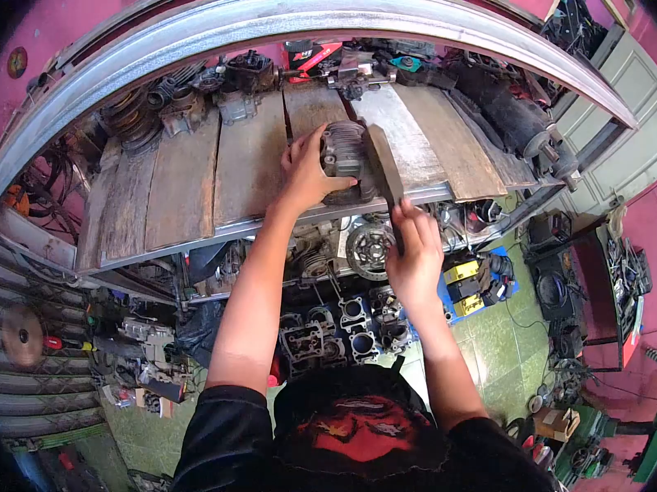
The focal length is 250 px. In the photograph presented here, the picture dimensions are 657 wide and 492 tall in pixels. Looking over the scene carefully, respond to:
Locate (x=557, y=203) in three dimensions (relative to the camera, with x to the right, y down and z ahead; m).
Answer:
(1.789, -0.337, 1.359)

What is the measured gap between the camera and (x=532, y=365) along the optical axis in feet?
4.234

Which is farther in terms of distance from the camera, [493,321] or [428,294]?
[493,321]

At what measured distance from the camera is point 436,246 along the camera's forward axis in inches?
12.90

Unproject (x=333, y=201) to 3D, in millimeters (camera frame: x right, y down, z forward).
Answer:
(10, -87, 491)

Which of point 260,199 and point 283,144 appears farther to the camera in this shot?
point 283,144

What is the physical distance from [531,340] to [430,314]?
6.062 ft

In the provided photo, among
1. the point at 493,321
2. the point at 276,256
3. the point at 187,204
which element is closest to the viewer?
the point at 276,256

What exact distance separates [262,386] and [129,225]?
1.553ft

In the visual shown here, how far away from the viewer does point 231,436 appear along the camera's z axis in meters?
0.207

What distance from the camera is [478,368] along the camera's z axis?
4.410 feet

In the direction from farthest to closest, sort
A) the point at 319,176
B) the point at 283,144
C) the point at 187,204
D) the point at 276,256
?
1. the point at 283,144
2. the point at 187,204
3. the point at 319,176
4. the point at 276,256

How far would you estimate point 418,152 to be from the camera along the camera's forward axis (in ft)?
1.745

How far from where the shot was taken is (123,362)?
3.876ft

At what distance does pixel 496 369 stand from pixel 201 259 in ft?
6.191

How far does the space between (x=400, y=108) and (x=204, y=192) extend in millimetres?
537

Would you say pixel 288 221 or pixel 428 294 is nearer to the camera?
pixel 428 294

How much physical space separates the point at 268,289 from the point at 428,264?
0.734ft

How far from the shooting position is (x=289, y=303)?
1.649 m

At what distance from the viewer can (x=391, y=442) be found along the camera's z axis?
0.258 meters

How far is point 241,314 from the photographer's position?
32.5 centimetres

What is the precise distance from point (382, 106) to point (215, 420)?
0.741 m

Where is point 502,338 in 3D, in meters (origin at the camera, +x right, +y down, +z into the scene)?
(1.220, 0.659, 1.391)
